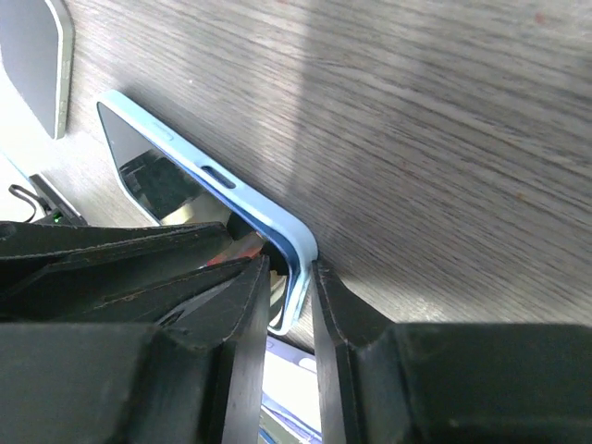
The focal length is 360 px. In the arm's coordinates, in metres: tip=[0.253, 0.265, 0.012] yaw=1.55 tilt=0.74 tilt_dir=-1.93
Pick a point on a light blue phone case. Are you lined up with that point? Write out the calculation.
Light blue phone case: pixel (292, 238)
Spot straight below the gripper: (290, 265)
Gap right in the image: about 0.002 m
Gap up in the image: about 0.017 m
Image right, in the arm's axes = (cos(yaw), sin(yaw)) = (cos(1.55), sin(1.55)) = (0.021, 1.000)
Image up, in the arm's axes = (-sin(yaw), cos(yaw)) = (-1.000, 0.021)
Move = gap right * image right + gap up * image up = 0.002 * (0.021, 1.000) + 0.017 * (-1.000, 0.021) = (-0.017, 0.002) m
Target = tip + move = (0.253, 0.265) + (-0.017, 0.002) = (0.236, 0.267) m
Length of the move = sqrt((-0.017)^2 + 0.002^2) = 0.017 m
Lined up (within 0.02 m)? 0.017 < 0.02, so yes
